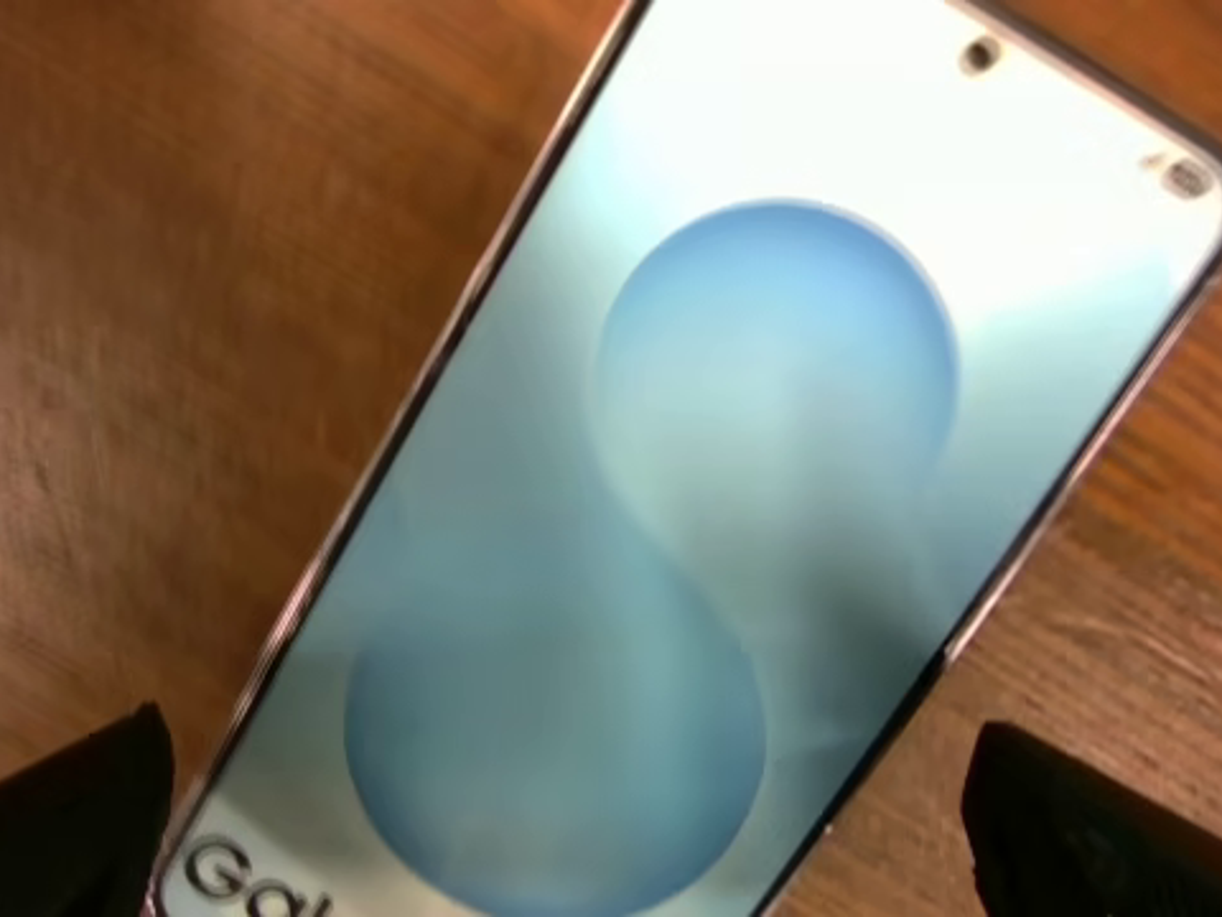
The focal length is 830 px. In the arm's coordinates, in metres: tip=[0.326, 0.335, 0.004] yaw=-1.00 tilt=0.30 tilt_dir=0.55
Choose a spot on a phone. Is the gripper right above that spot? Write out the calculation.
Phone: pixel (757, 459)
Going straight down, the gripper lands at: (568, 720)
Offset right in the image ~ 0.022 m
Offset up in the image ~ 0.035 m
Image right, in the arm's axes = (cos(yaw), sin(yaw)) = (cos(-1.00), sin(-1.00)) = (0.540, -0.841)
Image up, in the arm's axes = (-sin(yaw), cos(yaw)) = (0.841, 0.540)
Move = offset right * image right + offset up * image up = 0.022 * (0.540, -0.841) + 0.035 * (0.841, 0.540) = (0.041, 0.000) m
New position = tip + move = (0.326, 0.335) + (0.041, 0.000) = (0.367, 0.335) m
Distance to move = sqrt(0.041**2 + 0.000**2) = 0.041 m
Lined up (within 0.02 m)? 0.041 >= 0.02, so no
